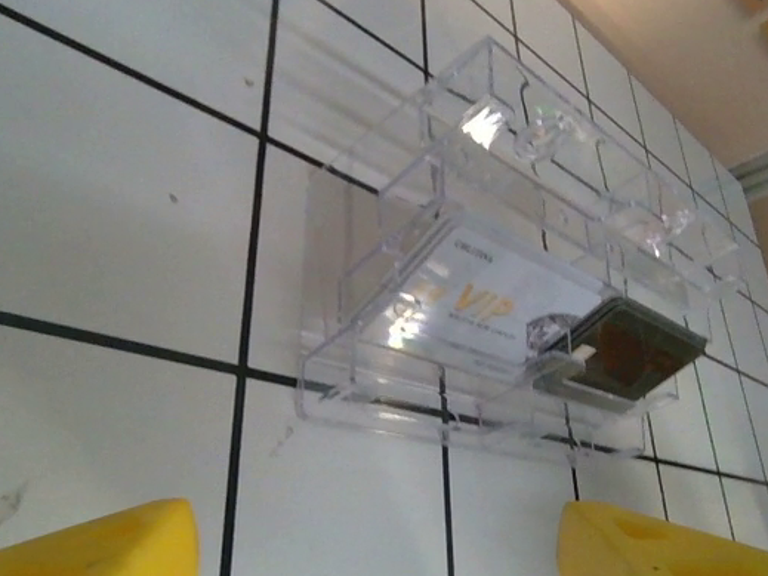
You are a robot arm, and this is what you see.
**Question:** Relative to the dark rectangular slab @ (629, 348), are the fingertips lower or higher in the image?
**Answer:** lower

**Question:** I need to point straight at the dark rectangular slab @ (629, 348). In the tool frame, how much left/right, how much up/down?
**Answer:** right by 116 millimetres, down by 58 millimetres

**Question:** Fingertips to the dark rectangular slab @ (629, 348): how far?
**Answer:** ~206 millimetres

